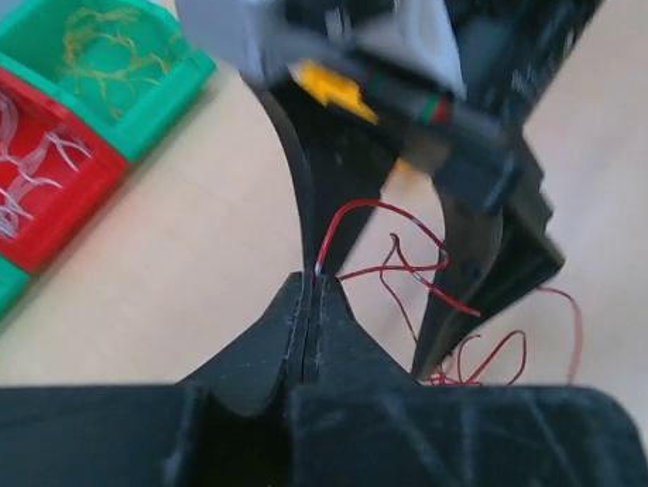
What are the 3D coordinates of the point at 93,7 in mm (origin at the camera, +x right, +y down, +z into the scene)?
(-226, -232, 537)

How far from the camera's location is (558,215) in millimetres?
414

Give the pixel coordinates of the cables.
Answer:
[487, 357]

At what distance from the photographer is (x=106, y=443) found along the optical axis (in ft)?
0.107

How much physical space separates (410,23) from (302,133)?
0.245ft

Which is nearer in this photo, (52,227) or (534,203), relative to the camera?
(534,203)

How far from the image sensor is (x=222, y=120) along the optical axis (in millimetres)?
511

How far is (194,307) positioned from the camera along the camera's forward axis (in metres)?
0.438

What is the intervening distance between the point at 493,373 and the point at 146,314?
26.7 centimetres

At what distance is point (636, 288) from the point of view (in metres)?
0.381

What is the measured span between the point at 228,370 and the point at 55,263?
45.1cm

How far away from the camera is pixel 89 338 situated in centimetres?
44.4

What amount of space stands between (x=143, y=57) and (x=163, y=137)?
86 mm

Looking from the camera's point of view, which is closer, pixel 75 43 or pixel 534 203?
pixel 534 203

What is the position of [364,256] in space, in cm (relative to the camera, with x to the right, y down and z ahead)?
(3.2, 1.0, 42.9)

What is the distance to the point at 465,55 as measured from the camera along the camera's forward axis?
175 millimetres

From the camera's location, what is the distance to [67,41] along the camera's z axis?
1.804 ft

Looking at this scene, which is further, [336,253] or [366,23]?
[336,253]
